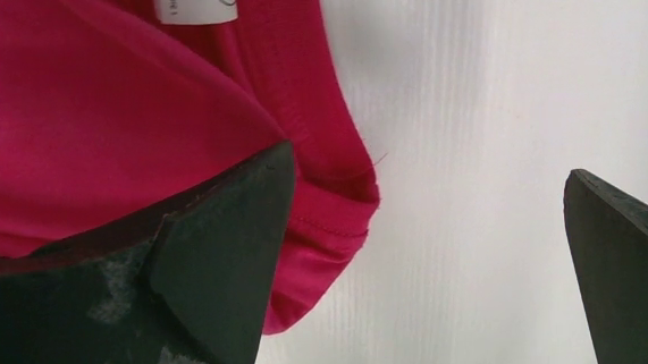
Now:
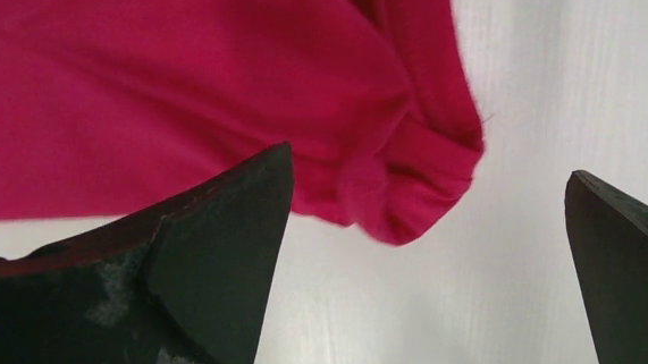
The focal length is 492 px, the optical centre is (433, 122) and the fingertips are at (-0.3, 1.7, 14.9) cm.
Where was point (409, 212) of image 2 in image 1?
[294, 285]
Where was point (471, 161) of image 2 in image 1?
[364, 213]
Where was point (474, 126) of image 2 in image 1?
[365, 169]
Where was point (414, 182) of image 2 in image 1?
[298, 248]
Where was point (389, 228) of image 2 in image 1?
[273, 308]
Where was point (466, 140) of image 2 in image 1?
[355, 188]
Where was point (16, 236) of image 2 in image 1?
out of view
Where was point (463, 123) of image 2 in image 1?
[349, 167]
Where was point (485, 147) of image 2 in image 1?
[379, 194]
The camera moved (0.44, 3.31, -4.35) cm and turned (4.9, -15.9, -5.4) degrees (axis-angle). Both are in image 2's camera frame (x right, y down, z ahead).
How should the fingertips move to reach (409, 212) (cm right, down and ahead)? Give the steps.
Match in image 1: (294, 285)
Lens distortion: small
Without the rotation = (294, 285) rotated by (-4.9, 15.9, 5.4) degrees = (416, 318)
Parallax in y = 318 - 212 = 106 px
Pixels from centre = 318 - 122 = 196 px
Depth = (focal length · move down - pixels from centre · move ahead) / parallax = (492 · 3.31 - 196 · (-4.35)) / 106 = (1628.52 - (-852.6)) / 106 = 2481.12 / 106 = 23.4 cm
Right of the camera = (x - centre x) · depth / focal length = (409 - 433) · 23.4 / 492 = -1.1 cm
Down from the camera = (y - centre y) · depth / focal length = (212 - 122) · 23.4 / 492 = 4.3 cm
From the fingertips = (right, down, depth) - fingertips = (-1.1, 4.3, 23.4) - (-0.3, 1.7, 14.9) = (-0.8, 2.6, 8.5) cm
Between the fingers? no
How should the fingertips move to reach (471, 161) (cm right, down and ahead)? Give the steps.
Match in image 1: (364, 213)
Lens distortion: small
Without the rotation = (364, 213) rotated by (-4.9, 15.9, 5.4) degrees = (491, 257)
Parallax in y = 257 - 161 = 96 px
Pixels from centre = 257 - 122 = 135 px
Depth = (focal length · move down - pixels from centre · move ahead) / parallax = (492 · 3.31 - 135 · (-4.35)) / 96 = (1628.52 - (-587.25)) / 96 = 2215.77 / 96 = 23.1 cm
Right of the camera = (x - centre x) · depth / focal length = (471 - 433) · 23.1 / 492 = 1.8 cm
Down from the camera = (y - centre y) · depth / focal length = (161 - 122) · 23.1 / 492 = 1.8 cm
From the fingertips = (right, down, depth) - fingertips = (1.8, 1.8, 23.1) - (-0.3, 1.7, 14.9) = (2.1, 0.1, 8.2) cm
Between the fingers? no
